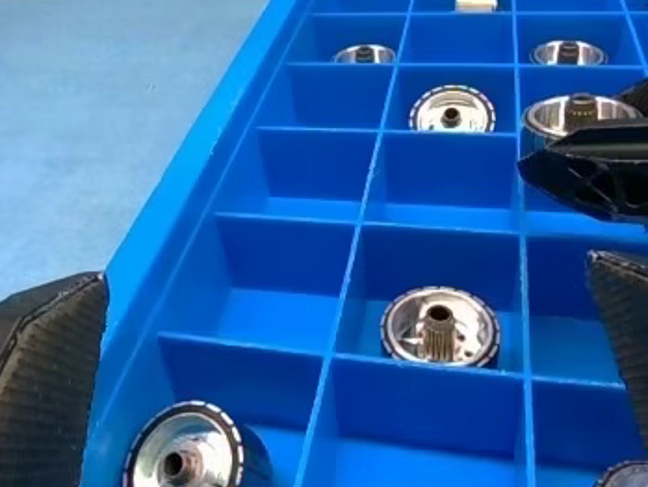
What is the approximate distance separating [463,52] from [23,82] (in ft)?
0.88

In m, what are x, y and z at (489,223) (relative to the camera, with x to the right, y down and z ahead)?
(0.063, -0.008, 0.287)

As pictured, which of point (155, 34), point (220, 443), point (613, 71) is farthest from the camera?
point (155, 34)

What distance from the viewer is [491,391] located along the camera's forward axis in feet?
0.65

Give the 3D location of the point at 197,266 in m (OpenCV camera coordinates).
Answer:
(-0.040, 0.007, 0.234)

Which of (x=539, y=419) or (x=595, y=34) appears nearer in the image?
(x=539, y=419)

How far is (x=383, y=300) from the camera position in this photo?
0.25 metres

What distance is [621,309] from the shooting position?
4.01 inches

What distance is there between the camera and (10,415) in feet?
0.23

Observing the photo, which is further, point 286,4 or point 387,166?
point 286,4

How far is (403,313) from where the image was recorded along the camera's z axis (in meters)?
0.23

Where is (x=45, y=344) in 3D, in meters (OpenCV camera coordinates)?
(-0.031, 0.011, 0.081)

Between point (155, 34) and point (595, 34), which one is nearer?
point (595, 34)

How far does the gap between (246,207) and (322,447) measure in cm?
11.1

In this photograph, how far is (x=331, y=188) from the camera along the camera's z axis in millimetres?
298

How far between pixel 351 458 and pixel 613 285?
0.418ft

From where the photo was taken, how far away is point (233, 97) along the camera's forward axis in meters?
0.28

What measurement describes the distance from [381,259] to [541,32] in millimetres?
180

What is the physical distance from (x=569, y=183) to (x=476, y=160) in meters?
0.07

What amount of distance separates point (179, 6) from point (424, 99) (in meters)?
0.26

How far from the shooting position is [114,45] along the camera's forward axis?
469 millimetres

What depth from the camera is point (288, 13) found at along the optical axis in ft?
1.12

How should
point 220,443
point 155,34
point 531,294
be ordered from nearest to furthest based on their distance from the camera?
point 220,443
point 531,294
point 155,34
